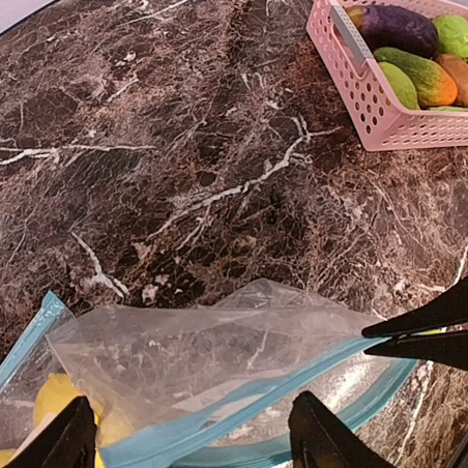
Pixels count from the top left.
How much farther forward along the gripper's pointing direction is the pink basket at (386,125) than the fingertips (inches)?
Estimated 9.2 in.
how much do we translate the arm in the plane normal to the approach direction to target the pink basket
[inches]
Move 7.1 in right and 2.2 in up to align with the pink basket.
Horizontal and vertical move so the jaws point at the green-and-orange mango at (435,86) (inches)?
10.8 in right and 4.1 in up, then it's aligned.
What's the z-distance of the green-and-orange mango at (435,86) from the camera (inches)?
I'd estimate 12.1 in.
